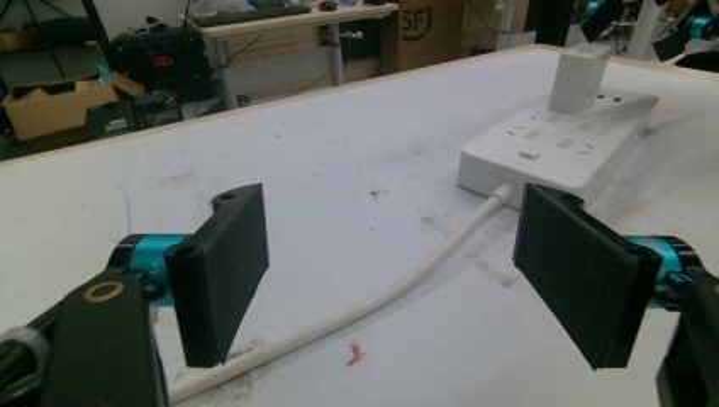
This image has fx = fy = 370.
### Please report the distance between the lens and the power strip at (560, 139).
28 cm

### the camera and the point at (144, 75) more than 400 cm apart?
no

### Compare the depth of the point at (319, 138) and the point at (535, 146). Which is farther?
the point at (319, 138)

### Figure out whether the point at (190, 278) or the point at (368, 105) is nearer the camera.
the point at (190, 278)

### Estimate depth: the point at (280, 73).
188 cm

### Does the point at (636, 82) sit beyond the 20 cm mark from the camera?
yes

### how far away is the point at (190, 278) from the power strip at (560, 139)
29 cm

